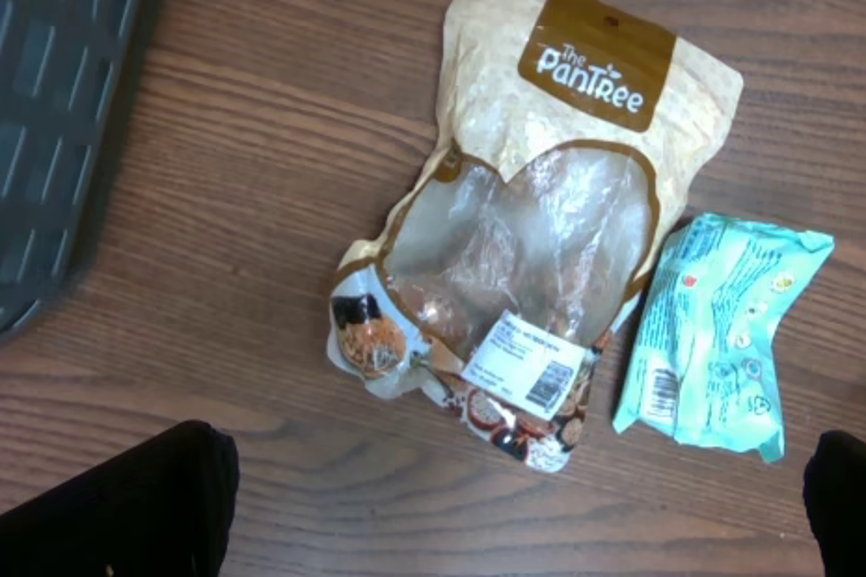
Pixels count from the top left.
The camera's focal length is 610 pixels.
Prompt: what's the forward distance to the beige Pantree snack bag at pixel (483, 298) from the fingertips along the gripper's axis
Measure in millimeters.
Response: 166 millimeters more.

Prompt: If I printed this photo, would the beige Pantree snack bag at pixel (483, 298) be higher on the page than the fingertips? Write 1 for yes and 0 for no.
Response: 1.

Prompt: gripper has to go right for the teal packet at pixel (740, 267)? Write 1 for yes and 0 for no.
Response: 1

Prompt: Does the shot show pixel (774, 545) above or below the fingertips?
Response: Pixel (774, 545) appears below the fingertips in the shot.

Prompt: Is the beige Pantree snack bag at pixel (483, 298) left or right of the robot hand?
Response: That's left.

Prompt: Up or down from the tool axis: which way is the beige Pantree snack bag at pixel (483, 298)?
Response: Go down.

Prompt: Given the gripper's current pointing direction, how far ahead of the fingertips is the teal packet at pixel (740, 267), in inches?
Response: Approx. 7.1 inches.

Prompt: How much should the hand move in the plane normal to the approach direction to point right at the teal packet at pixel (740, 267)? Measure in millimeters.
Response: Move 106 millimeters right and 63 millimeters down.

